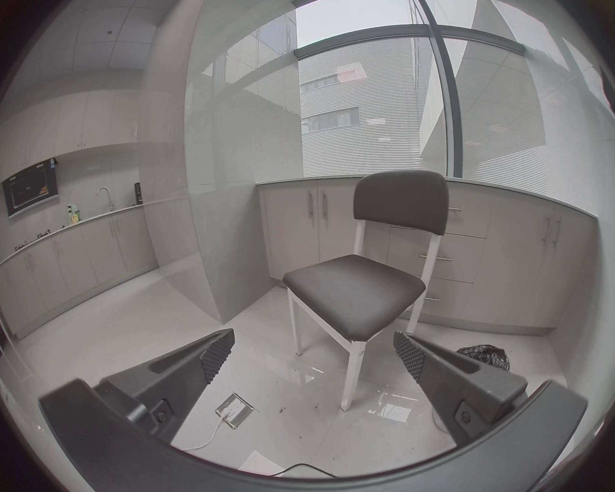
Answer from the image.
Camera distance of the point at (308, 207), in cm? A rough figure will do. Roughly 91cm
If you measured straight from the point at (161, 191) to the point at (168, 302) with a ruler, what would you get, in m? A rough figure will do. Roughly 0.86m
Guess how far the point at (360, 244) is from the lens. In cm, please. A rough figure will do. Roughly 77cm
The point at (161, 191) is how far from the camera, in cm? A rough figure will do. Roughly 84cm
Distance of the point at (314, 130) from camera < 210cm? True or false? True
